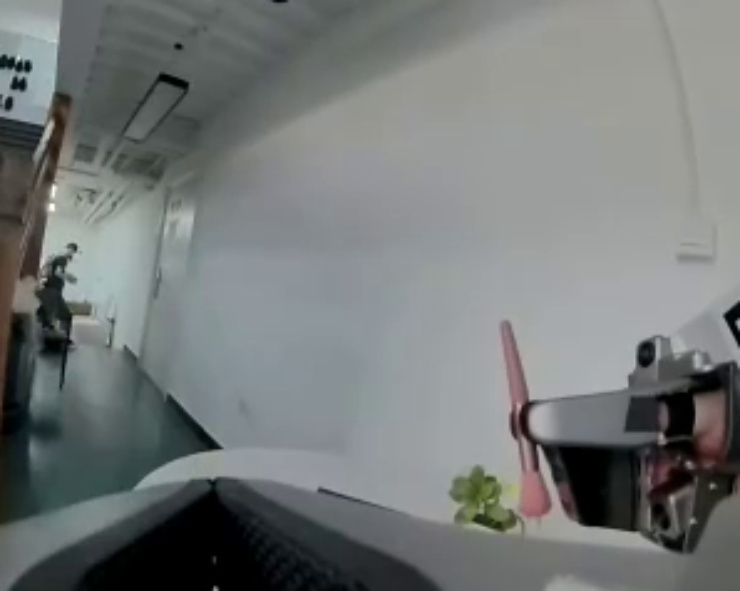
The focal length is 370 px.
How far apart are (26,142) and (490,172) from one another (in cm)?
418.0

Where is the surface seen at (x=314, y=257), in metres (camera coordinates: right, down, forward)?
(-0.254, -0.182, 1.763)

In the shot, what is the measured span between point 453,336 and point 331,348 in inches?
21.92

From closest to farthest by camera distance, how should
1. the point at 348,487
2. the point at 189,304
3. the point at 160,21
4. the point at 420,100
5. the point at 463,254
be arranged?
1. the point at 348,487
2. the point at 463,254
3. the point at 420,100
4. the point at 160,21
5. the point at 189,304

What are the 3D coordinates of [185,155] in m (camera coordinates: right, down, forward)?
(-1.763, -1.459, 3.313)

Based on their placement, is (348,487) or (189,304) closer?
(348,487)

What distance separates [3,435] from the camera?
134.2 cm

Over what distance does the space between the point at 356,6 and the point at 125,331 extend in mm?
4318

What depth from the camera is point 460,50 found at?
4.365 ft

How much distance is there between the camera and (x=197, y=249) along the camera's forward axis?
9.042ft

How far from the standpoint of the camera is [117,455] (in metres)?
1.695

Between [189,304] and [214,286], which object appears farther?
[189,304]

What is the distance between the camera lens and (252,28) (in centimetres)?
186.3

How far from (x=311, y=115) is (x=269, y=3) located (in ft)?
2.148

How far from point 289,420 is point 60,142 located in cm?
257.1

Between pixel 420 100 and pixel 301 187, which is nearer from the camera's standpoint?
pixel 420 100

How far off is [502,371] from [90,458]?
2.021 metres

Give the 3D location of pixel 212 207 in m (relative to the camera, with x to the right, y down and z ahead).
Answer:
(-1.169, -0.699, 2.661)

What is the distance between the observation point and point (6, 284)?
0.540m

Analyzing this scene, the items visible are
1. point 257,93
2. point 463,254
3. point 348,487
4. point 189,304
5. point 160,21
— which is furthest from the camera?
point 189,304

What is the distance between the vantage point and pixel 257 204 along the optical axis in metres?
2.182

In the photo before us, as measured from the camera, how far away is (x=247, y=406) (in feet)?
6.468

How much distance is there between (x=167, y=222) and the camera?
3416 millimetres
